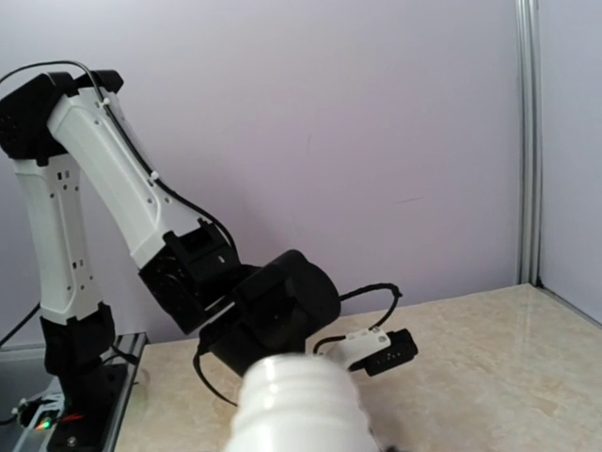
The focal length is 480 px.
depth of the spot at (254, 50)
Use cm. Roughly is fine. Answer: 73
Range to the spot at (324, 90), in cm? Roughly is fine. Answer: 76
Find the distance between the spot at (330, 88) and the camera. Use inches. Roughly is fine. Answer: 30
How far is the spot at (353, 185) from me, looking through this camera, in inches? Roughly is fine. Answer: 32
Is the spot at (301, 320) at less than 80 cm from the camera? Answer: yes
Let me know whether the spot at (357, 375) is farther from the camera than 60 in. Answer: no
